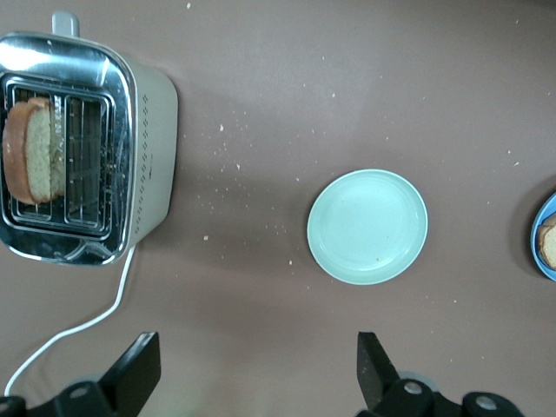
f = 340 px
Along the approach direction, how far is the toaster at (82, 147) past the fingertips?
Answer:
22.4 cm.
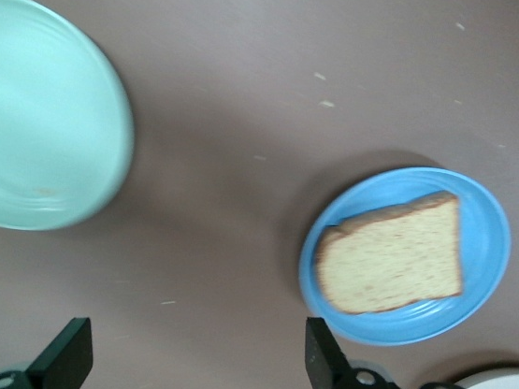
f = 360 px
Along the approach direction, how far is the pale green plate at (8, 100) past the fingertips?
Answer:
14.5 cm.
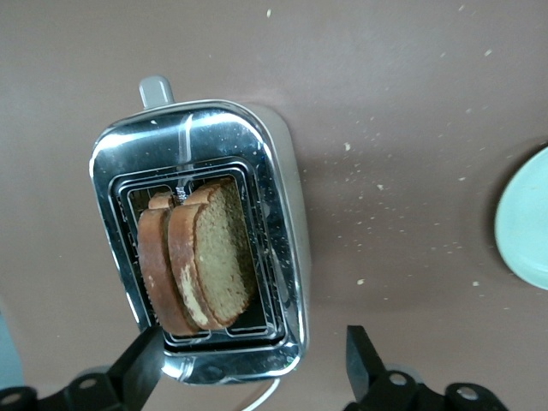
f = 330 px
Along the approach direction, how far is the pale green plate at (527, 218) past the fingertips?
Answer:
24.5 cm.
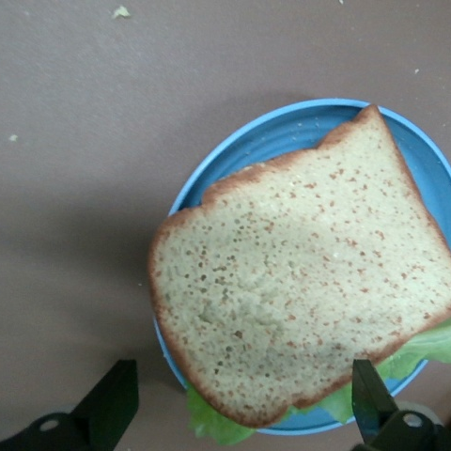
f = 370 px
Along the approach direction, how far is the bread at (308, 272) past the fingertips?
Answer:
1.9 cm.
